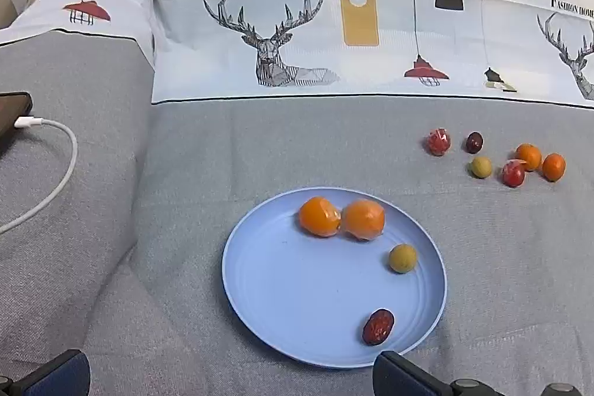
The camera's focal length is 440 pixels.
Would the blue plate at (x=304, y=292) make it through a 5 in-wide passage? no
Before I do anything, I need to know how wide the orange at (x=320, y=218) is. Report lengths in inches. roughly 1.6 in
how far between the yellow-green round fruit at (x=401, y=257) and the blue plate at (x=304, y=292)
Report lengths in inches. roughly 3.8 in
